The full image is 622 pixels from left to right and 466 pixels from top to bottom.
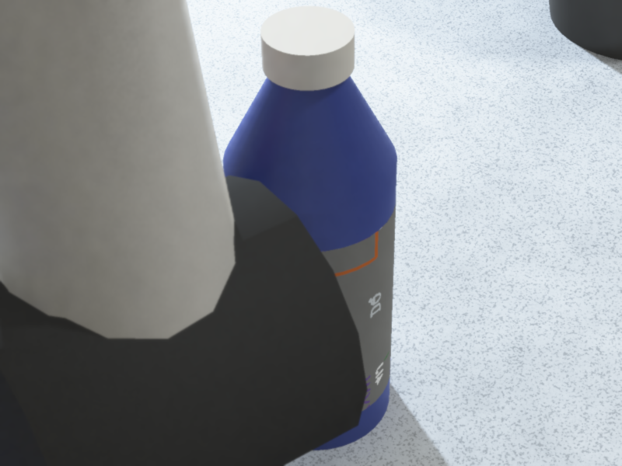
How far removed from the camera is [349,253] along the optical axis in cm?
45.1

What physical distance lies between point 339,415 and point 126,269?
0.062 m

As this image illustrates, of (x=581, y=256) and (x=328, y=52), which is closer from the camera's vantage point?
(x=328, y=52)

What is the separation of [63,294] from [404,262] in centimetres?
34.9

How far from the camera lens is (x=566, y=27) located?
2.390 feet

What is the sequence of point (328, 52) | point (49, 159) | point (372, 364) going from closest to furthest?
point (49, 159)
point (328, 52)
point (372, 364)

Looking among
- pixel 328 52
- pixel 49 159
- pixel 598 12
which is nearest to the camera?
pixel 49 159

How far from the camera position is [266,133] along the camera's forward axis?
43.5cm

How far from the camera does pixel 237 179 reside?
296mm

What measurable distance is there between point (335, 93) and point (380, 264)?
0.068m

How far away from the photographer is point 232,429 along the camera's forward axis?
26.7cm

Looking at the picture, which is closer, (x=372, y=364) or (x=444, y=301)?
(x=372, y=364)

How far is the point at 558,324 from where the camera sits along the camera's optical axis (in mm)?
561

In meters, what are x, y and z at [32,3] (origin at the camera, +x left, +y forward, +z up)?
(0.047, 0.228, 0.039)

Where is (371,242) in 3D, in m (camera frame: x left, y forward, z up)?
(-0.020, 0.454, -0.003)

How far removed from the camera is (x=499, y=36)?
736 millimetres

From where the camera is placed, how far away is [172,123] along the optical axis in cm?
24.8

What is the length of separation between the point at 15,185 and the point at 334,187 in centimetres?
20.0

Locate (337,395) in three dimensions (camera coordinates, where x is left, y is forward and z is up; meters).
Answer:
(-0.006, 0.280, -0.034)

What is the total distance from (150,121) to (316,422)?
0.250 ft

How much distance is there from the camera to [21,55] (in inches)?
9.13

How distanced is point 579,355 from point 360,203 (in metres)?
0.154

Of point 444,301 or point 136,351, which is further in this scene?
point 444,301
